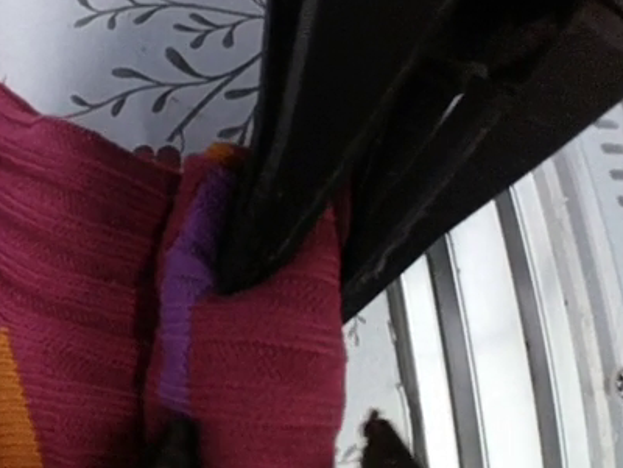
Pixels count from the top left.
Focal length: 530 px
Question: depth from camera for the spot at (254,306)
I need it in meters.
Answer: Around 0.088 m.

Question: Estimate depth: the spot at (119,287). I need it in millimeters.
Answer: The spot at (119,287) sits about 108 mm away.

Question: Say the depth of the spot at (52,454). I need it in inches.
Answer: That's 3.6 in.

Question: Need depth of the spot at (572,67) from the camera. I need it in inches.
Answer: It's 2.8 in away.

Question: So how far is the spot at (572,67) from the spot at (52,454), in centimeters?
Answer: Approximately 11.5 cm.

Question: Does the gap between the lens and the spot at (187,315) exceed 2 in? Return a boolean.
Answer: True

